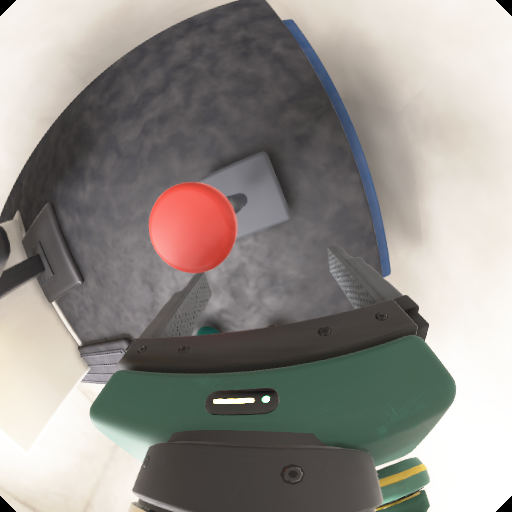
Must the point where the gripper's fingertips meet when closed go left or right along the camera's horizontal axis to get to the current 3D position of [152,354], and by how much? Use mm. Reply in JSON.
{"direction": "left", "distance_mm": 50}

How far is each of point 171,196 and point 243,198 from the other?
160 mm

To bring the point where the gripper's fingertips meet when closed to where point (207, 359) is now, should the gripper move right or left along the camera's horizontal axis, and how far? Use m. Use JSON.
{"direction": "left", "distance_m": 0.026}

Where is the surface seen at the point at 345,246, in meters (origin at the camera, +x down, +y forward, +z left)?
(-0.019, 0.393, -0.177)

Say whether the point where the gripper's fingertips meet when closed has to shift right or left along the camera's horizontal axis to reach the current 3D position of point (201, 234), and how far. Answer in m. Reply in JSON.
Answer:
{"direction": "left", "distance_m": 0.034}

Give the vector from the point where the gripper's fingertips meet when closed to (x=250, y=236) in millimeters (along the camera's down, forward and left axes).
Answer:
(-51, 212, 20)

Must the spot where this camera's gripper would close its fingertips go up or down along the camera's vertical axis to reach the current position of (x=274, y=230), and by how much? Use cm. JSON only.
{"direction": "up", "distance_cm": 6.2}

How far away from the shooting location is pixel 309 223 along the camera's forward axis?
383 millimetres

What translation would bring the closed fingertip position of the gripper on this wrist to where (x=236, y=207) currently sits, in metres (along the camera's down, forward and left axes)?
(-0.056, -0.005, 0.027)

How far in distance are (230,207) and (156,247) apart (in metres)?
0.041

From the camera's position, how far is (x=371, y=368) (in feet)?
0.141

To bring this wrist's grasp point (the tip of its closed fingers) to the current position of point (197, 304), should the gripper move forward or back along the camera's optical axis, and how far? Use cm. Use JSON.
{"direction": "back", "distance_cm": 2.7}

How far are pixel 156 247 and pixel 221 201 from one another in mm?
39

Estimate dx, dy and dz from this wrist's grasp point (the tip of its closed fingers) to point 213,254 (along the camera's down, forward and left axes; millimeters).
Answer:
(-15, -90, 29)

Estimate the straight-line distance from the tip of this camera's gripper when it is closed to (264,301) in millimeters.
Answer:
269

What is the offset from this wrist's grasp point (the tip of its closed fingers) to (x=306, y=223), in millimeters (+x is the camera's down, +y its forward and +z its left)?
(-75, 199, -84)

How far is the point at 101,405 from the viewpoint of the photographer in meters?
0.043

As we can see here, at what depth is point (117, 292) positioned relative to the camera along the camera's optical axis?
0.461 metres

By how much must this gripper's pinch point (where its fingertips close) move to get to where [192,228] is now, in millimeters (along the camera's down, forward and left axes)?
(-27, -94, 38)

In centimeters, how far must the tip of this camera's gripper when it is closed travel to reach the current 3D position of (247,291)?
25.9
